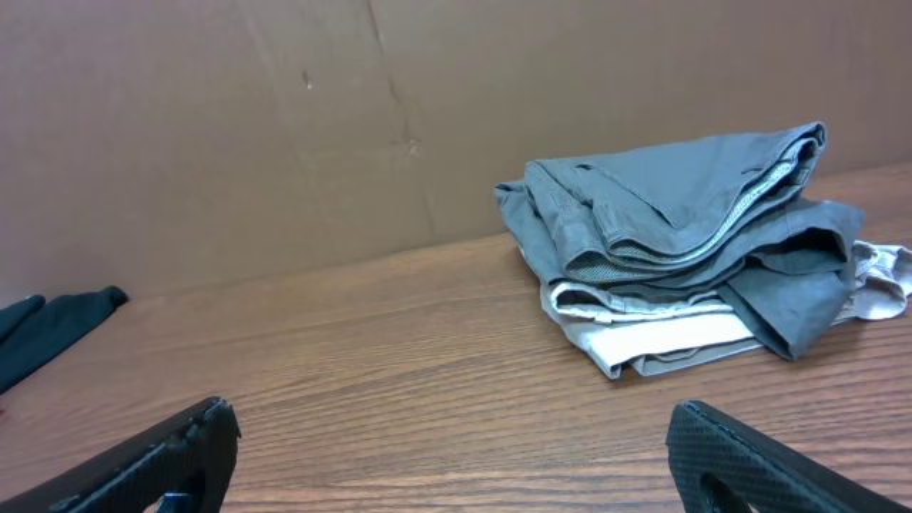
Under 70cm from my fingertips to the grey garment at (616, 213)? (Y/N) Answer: Y
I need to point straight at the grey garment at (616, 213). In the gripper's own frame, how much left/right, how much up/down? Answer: right 12.9cm; down 5.2cm
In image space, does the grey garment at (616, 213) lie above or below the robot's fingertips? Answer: above
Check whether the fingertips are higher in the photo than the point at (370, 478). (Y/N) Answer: Y
